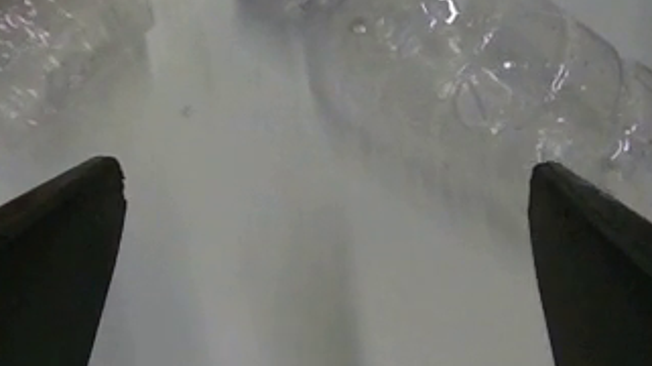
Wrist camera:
How much does the wrist need to advance for the fingertips to be even with the bottle at pixel (441,55)?
a) 0.08 meters
b) 0.01 meters
c) 0.04 meters
d) 0.02 meters
Answer: a) 0.08 meters
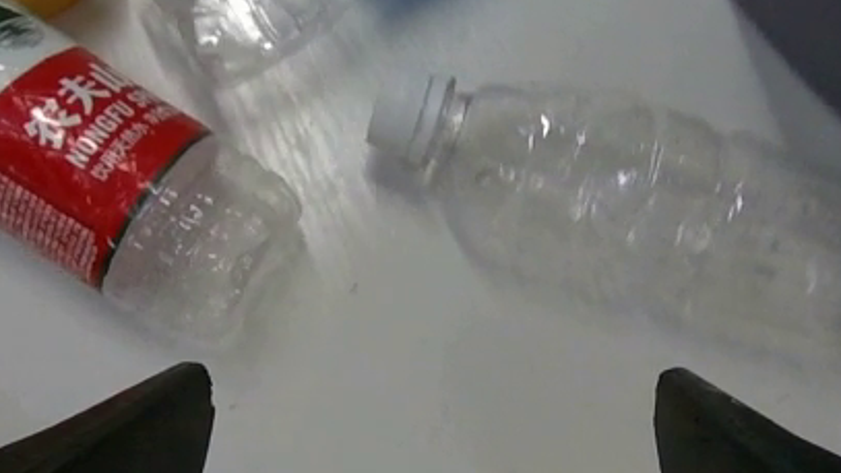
How much does the wrist need to advance for the fingertips to be even with the bottle at pixel (9,116)?
a) 0.20 meters
b) 0.10 meters
Answer: b) 0.10 meters
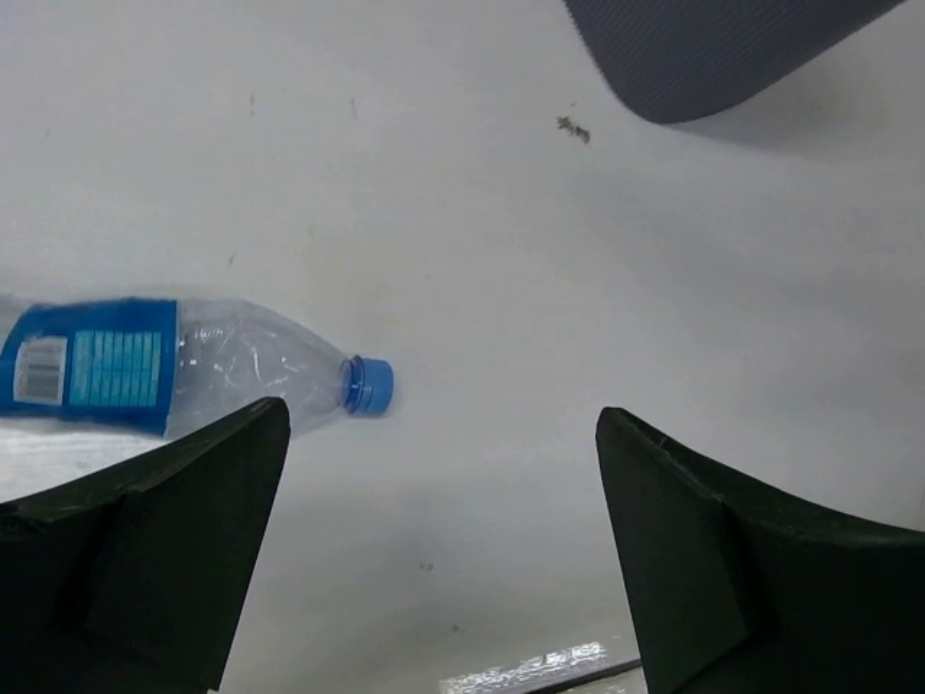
How much does the wrist need to advance for the fingertips to be even with the bottle?
a) 0.02 meters
b) 0.07 meters
c) 0.03 meters
Answer: b) 0.07 meters
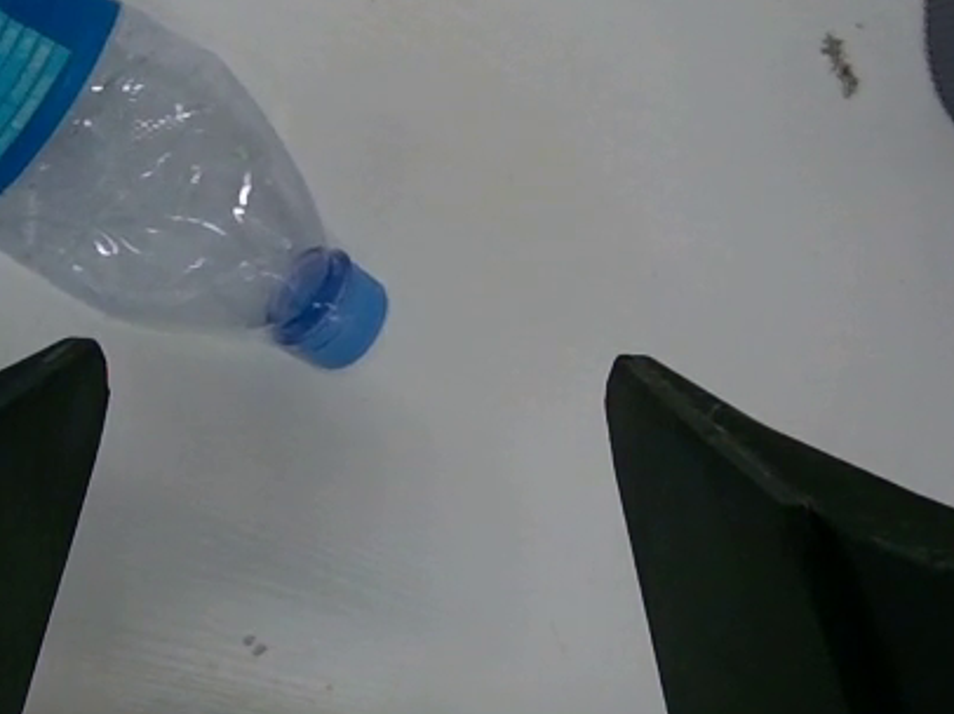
How much does the wrist need to advance for the fingertips to be even with the bottle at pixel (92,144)?
a) 0.04 meters
b) 0.08 meters
Answer: b) 0.08 meters
